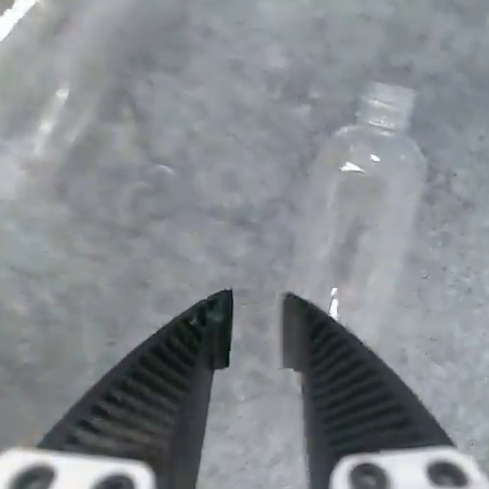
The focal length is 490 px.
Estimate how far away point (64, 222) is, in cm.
18.8
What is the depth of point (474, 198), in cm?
21.4
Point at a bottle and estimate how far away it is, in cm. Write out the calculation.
Location: (368, 173)
Opposite edges: (303, 196), (412, 223)
Apparent size = √((412 - 303)² + (223 - 196)²) = 112 px
True size ≈ 5.0 cm
Distance from the camera = focal length · true size / apparent size = 490 · 5.0 / 112 = 21.9 cm
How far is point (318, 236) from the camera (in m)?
0.207
